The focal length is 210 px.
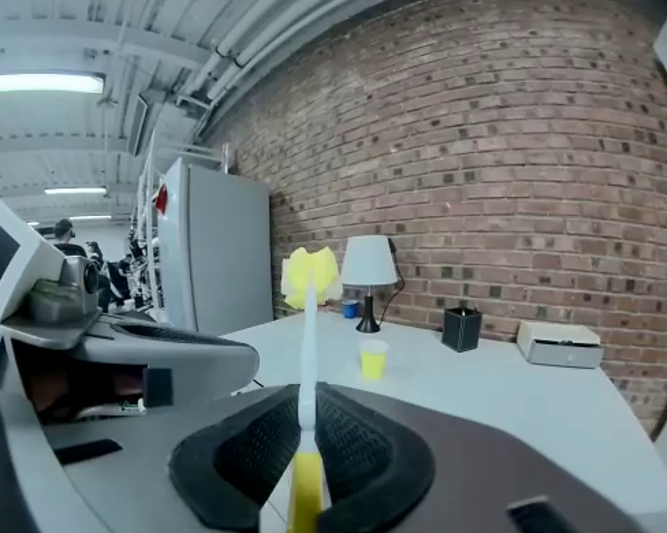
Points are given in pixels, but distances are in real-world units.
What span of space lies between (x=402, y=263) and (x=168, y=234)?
1.120 m

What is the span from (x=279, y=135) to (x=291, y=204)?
0.499m

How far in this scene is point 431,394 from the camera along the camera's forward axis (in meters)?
0.383

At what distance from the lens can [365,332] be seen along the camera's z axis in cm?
75.3

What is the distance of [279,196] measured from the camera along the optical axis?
1.235m

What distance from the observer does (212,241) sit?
903mm

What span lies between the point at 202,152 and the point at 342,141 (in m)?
1.251

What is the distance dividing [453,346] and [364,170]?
0.788 m

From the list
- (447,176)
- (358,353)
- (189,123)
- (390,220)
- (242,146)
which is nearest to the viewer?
(358,353)

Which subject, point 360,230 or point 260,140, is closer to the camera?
point 360,230

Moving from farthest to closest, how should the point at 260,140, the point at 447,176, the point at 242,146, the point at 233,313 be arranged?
the point at 242,146 > the point at 260,140 > the point at 233,313 > the point at 447,176

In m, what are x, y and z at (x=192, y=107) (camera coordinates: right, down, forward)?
(-1.353, -1.639, 1.512)

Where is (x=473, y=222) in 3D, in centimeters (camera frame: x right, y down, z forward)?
(50.1, -16.2, 67.4)

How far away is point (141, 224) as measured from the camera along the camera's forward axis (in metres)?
1.509

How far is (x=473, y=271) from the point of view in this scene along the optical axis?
2.245 ft

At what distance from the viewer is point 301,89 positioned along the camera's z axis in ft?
3.538

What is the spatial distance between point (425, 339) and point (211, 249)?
1.005 m

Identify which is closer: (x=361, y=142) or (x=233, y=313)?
(x=361, y=142)

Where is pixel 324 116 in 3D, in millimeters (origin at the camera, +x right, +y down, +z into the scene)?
(-31, -815, 1001)

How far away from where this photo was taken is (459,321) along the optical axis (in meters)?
0.559

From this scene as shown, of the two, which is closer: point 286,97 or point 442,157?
point 442,157

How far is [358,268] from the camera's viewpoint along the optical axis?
0.702 metres

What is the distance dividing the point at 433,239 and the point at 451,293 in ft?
0.689
